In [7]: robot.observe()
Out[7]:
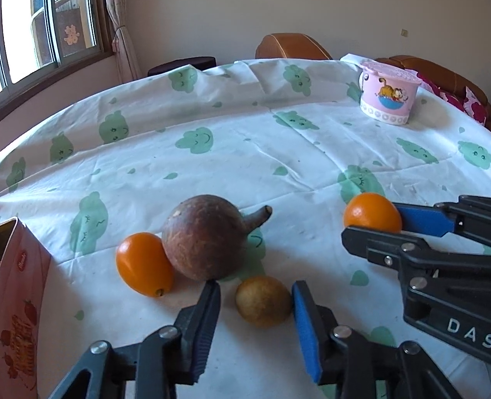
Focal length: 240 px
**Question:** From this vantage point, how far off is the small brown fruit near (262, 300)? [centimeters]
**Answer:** Roughly 10.1 centimeters

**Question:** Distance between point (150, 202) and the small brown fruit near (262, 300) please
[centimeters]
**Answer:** Roughly 13.0 centimeters

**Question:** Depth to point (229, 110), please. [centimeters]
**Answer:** Roughly 31.3 centimeters

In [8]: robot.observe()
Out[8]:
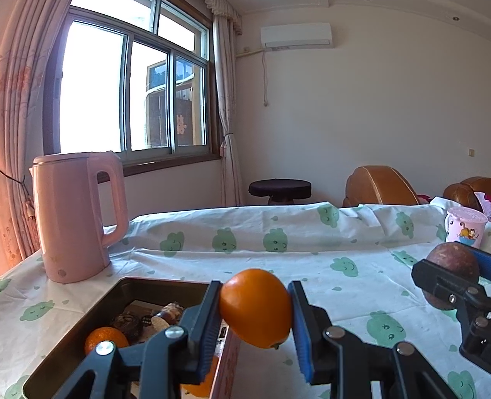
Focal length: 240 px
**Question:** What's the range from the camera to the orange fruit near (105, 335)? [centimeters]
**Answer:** Roughly 16.0 centimeters

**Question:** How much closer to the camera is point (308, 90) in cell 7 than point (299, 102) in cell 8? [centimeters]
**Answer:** 203.8 centimeters

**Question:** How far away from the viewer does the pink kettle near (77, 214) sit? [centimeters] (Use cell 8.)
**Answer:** Roughly 31.7 centimeters

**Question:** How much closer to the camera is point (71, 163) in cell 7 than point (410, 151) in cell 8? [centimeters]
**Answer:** 181.5 centimeters

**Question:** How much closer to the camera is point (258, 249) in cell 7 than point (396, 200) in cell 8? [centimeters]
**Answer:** 99.6 centimeters

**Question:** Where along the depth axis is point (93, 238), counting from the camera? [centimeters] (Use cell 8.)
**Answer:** Roughly 34.3 centimeters

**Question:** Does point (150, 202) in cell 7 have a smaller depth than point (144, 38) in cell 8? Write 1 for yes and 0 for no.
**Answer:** 1

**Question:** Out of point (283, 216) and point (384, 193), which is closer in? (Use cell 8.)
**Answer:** Point (283, 216)

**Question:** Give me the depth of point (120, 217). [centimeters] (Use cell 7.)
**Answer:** Roughly 17.6 centimeters

